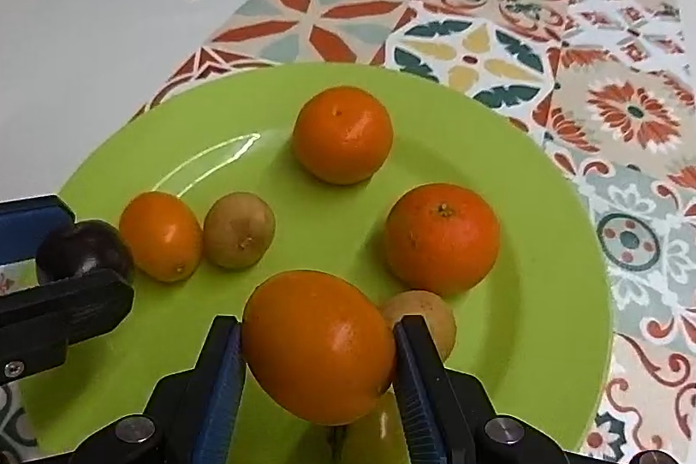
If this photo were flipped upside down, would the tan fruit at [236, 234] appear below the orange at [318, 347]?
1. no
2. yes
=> 2. yes
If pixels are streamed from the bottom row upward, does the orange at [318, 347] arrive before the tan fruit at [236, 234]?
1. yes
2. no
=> 1. yes
